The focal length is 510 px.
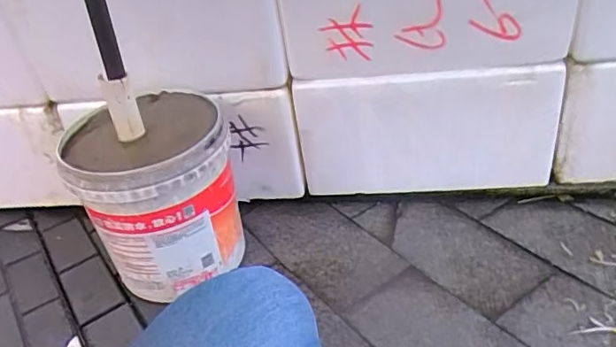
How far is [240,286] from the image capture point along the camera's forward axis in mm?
396

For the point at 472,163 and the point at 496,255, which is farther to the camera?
the point at 472,163

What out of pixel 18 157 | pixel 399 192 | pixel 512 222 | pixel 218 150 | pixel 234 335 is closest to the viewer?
pixel 234 335

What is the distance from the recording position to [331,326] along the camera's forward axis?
38.73 inches

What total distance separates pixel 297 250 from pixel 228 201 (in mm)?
216

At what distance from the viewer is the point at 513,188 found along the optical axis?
1.265 metres

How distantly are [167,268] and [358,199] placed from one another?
0.526 m

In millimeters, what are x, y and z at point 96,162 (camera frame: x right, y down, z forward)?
(-471, -25, 1136)

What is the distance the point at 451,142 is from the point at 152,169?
68.5 cm

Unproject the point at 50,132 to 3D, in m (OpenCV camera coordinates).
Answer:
(-0.729, -0.117, 1.449)

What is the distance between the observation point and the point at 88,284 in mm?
1263

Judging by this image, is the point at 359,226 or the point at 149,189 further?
the point at 359,226

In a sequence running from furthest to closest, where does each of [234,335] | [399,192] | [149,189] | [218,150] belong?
[399,192], [218,150], [149,189], [234,335]

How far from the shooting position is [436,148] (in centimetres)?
123.2

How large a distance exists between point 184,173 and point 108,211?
17.1 cm

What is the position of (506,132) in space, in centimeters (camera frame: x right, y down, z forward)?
(46.3, -9.6, 119.1)

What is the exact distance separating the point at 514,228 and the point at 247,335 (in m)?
0.952

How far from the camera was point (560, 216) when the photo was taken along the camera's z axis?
118.6 cm

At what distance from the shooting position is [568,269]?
1.042 m

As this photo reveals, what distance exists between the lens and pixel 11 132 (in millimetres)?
1480

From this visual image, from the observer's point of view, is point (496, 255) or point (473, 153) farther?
point (473, 153)

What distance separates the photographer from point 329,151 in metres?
1.342

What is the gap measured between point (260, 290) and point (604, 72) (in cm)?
100.6
